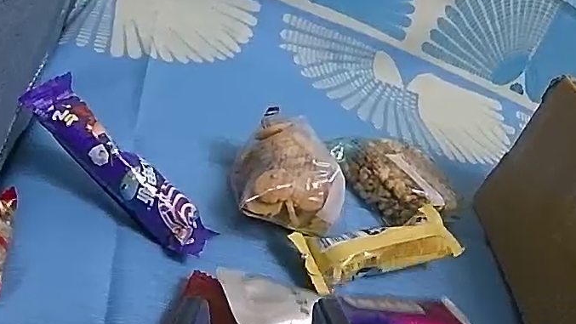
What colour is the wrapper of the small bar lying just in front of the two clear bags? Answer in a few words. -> Mostly yellow
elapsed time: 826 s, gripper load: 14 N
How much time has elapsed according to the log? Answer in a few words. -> 826 s
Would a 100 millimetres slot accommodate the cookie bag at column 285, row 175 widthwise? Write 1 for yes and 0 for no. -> 1
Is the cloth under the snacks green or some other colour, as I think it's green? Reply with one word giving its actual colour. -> Blue
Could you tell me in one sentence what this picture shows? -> Several packaged snacks, including wrapped bars and clear bags of food, lie on a patterned cloth with a brown box-like object at the right edge.
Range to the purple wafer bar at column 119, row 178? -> ~302 millimetres
